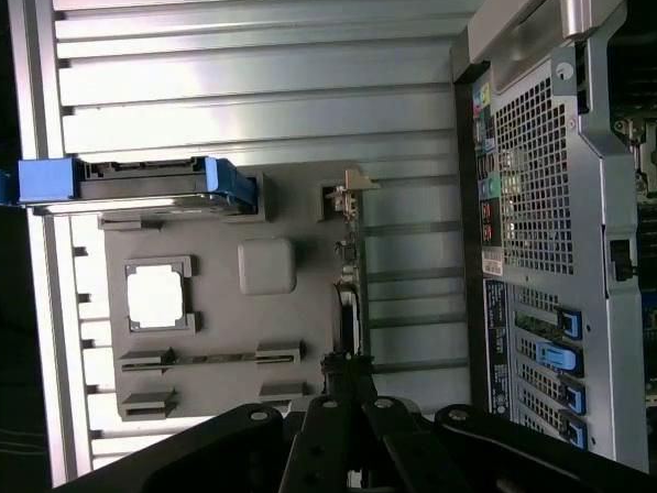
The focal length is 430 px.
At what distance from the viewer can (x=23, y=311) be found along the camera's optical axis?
120.7 centimetres

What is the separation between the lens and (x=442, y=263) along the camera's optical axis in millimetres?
372

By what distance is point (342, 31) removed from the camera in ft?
1.197

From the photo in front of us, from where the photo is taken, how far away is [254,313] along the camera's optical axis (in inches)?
14.41

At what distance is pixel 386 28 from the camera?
0.365m

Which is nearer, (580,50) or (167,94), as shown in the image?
(580,50)

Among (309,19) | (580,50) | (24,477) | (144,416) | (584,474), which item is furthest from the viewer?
(24,477)

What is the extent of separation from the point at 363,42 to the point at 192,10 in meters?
0.148

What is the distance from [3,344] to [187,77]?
1246mm

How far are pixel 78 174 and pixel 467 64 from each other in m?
0.273

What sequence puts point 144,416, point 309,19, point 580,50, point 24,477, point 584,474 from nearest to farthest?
point 584,474
point 580,50
point 144,416
point 309,19
point 24,477

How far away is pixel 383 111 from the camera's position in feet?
1.206

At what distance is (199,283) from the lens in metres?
0.363

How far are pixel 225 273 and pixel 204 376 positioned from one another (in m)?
0.090

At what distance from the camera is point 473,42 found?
12.12 inches

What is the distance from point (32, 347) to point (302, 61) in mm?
1258

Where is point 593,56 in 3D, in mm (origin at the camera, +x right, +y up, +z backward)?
(134, 96, -219)

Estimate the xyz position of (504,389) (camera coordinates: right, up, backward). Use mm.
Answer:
(147, -119, -361)

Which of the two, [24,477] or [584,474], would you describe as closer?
[584,474]

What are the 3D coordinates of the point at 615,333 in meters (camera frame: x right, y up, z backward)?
(0.138, -0.042, -0.207)

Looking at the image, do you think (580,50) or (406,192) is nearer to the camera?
(580,50)

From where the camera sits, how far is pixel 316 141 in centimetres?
36.8

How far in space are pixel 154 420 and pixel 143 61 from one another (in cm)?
29.9
